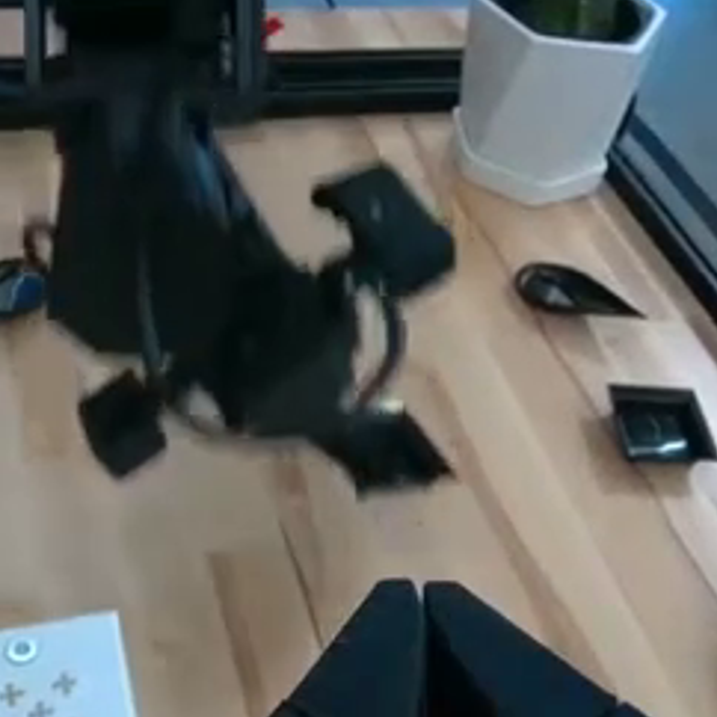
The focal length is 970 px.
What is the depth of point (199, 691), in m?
0.466
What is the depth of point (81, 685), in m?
0.296
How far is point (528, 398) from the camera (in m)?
0.630
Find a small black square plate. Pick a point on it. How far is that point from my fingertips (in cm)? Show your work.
Where the fingertips would meet: pixel (445, 632), depth ≈ 10.9 cm
Small black square plate: pixel (662, 428), depth ≈ 61.5 cm
Forward = object depth - fingertip depth = 61.5 - 10.9 = 50.6 cm
Right of the fingertips ≈ 18.8 cm
Down from the fingertips ≈ -4.5 cm
Distance = √(forward² + right² + down²) = √(50.6² + 18.8² + (-4.5)²) = 54.2 cm
